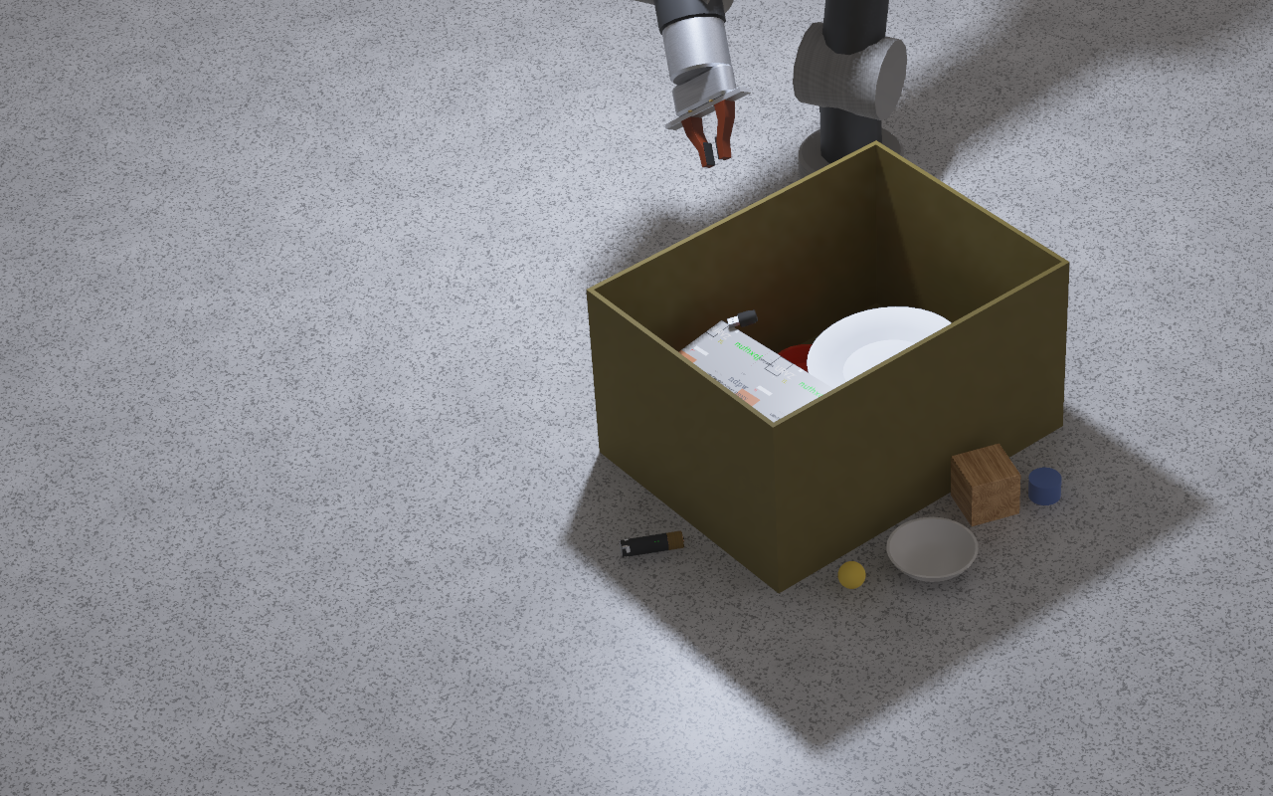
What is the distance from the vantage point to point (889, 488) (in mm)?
3186

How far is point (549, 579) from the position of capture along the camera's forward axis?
318.7 cm

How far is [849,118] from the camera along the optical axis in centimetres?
362.3

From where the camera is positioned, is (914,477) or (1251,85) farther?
(1251,85)

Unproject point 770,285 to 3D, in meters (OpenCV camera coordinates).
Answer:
(0.146, -0.123, 3.379)

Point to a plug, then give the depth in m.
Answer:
(743, 319), 3.276 m

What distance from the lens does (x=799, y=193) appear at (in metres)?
3.34

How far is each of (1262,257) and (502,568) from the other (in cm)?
98.1

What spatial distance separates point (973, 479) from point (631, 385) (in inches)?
14.42

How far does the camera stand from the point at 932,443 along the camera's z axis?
125.80 inches

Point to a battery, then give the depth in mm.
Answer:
[651,543], 3198 mm

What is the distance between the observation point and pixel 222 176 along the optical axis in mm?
3786

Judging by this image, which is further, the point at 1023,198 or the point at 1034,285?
the point at 1023,198

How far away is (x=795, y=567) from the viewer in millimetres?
3148

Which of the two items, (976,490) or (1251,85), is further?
(1251,85)

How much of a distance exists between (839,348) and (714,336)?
13.7cm

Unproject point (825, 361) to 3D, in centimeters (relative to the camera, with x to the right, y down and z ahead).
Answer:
(20.1, -3.9, 328.6)

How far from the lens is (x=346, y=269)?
3624 millimetres

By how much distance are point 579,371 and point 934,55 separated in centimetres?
75.2
